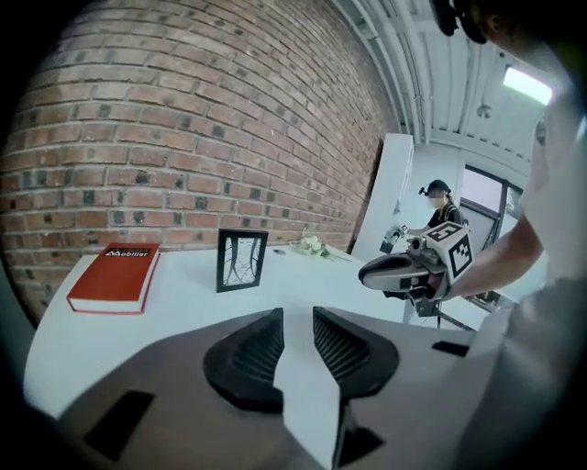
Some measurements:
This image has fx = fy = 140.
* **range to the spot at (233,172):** 433 millimeters
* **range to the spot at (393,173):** 1054 millimeters
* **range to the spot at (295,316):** 296 millimeters
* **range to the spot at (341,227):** 1134 millimeters
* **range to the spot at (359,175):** 1066 millimeters
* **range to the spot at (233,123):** 361 millimeters
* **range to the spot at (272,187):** 567 millimeters
